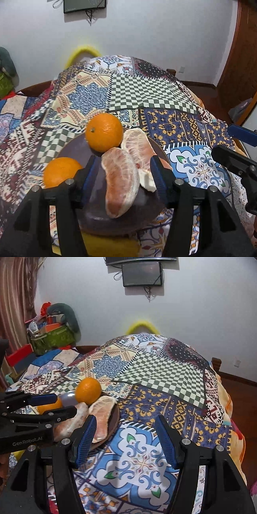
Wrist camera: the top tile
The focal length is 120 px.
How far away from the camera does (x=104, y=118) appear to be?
0.19 metres

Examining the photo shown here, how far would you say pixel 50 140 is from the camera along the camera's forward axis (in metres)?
0.21

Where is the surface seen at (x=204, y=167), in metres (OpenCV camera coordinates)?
(0.142, 0.073, 0.186)

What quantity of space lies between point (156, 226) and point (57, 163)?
164 mm

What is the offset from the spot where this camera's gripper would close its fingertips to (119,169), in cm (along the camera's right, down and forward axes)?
(-0.8, 2.0, 2.3)

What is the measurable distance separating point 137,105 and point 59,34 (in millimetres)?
1202

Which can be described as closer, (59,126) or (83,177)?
(83,177)

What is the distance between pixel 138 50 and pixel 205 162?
133.0 cm

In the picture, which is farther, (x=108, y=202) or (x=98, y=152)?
(x=98, y=152)

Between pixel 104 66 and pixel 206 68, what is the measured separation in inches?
73.06

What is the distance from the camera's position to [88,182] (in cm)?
8.1

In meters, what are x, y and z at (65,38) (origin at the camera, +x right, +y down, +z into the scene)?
(-0.609, -0.894, 0.829)

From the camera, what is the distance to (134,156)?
0.596 feet

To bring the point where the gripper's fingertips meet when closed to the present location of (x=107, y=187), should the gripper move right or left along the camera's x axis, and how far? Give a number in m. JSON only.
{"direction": "left", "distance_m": 0.024}

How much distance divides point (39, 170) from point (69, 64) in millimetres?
1258

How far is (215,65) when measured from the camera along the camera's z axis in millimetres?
1425

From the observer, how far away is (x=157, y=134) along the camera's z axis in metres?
0.24

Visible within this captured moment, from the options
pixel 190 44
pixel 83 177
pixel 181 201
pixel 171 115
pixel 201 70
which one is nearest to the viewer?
pixel 181 201

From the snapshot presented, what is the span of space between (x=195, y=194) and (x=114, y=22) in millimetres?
1342

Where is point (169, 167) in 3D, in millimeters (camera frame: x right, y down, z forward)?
(61, 58, 169)

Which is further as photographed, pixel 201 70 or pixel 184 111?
pixel 201 70

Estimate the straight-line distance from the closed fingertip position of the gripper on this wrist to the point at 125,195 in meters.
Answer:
0.05

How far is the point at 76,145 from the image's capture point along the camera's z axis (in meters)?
0.20

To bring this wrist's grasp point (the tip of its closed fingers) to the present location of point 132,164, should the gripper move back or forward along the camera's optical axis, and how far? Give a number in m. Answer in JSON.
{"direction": "forward", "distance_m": 0.024}

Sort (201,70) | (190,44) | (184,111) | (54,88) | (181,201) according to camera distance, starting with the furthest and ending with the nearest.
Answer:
(201,70)
(190,44)
(54,88)
(184,111)
(181,201)

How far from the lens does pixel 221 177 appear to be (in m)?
0.17

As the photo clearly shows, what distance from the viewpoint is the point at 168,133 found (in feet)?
0.80
